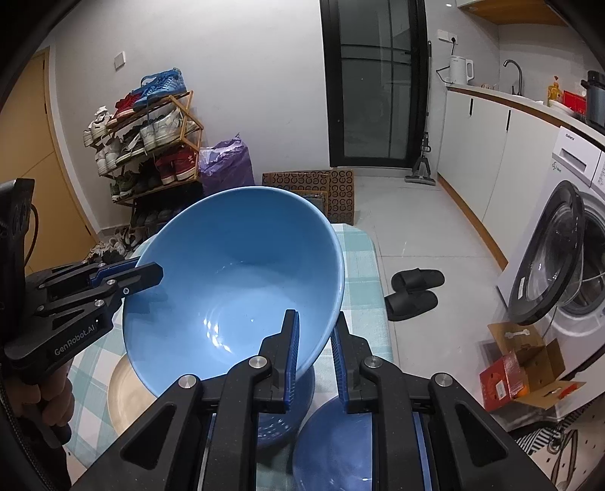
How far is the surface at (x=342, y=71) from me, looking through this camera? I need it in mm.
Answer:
1256 mm
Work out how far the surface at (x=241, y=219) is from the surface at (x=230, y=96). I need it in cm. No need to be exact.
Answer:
110 cm
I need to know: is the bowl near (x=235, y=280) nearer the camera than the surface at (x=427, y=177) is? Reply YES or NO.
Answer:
YES
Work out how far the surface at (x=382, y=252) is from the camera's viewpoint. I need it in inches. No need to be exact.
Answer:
45 in
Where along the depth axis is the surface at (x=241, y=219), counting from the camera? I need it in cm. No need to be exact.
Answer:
19 cm
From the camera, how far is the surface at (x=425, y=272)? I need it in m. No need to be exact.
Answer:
0.97 m
